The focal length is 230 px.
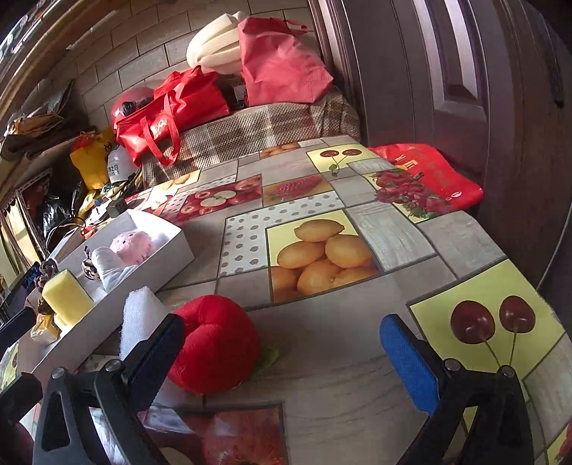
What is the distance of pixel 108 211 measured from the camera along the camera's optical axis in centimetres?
50.8

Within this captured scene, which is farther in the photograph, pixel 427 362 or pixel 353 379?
pixel 353 379

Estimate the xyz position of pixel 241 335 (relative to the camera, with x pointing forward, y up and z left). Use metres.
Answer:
(0.125, -0.060, 0.026)

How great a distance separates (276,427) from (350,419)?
43mm

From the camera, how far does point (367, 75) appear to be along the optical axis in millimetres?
544

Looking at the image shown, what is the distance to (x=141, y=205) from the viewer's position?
52.3 centimetres

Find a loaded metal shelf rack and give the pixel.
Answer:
(6, 204)

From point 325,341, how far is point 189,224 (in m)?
0.278

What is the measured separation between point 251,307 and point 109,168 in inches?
37.69

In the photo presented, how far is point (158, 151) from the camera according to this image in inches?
24.96

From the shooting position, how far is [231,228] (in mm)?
304

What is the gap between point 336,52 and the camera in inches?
23.13

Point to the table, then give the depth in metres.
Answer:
[323,249], 0.228 metres

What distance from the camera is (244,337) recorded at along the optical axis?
126 millimetres

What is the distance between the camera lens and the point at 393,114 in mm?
606

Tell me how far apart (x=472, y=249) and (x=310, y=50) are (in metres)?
0.689

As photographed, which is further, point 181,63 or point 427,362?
point 181,63

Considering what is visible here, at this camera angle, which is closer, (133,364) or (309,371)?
(133,364)

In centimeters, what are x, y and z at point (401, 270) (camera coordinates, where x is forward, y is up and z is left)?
(18.0, -3.1, -9.8)
